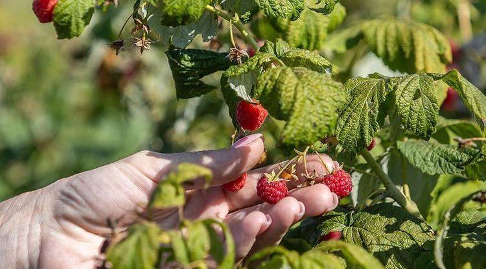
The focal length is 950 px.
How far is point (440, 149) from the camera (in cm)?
56.1
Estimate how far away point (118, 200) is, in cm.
57.2
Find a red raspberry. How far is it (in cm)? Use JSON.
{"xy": [251, 115], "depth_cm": 51.8}
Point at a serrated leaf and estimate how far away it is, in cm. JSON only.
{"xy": [300, 102], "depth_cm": 45.5}
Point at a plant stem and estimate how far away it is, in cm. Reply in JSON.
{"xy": [390, 185], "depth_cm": 55.6}
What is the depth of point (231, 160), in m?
0.53
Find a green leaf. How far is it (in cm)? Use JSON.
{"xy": [407, 45], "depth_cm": 68.4}
